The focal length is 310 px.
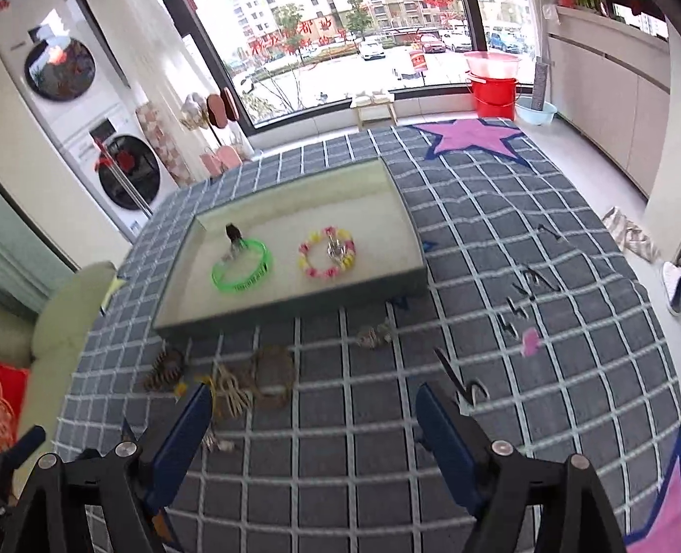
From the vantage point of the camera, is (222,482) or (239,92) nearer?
(222,482)

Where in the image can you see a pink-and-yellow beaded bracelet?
(327, 259)

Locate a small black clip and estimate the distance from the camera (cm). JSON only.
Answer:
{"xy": [233, 233], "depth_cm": 36.6}

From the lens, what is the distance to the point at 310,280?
0.308 meters

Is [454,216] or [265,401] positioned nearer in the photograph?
[265,401]

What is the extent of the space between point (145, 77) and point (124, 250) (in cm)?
133.3

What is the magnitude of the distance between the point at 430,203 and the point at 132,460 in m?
0.359

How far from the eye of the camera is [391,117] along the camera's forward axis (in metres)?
1.765

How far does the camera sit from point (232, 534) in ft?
0.523

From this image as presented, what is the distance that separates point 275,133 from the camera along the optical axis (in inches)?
78.76

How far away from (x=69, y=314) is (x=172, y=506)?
70.2 cm

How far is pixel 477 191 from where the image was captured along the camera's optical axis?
1.115ft

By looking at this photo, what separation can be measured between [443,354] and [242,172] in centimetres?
49.6

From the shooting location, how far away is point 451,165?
0.390 metres

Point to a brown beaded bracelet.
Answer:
(165, 368)

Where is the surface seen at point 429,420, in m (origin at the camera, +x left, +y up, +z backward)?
(-0.031, -0.048, -0.092)

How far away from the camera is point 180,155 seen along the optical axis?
1.757 metres

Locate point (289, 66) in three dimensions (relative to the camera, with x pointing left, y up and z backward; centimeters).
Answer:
(29.8, 143.3, -168.5)

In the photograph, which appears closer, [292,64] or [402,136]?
[402,136]

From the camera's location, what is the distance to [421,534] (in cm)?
14.0

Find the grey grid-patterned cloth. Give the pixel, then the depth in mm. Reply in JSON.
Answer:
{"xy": [495, 246], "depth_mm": 280}
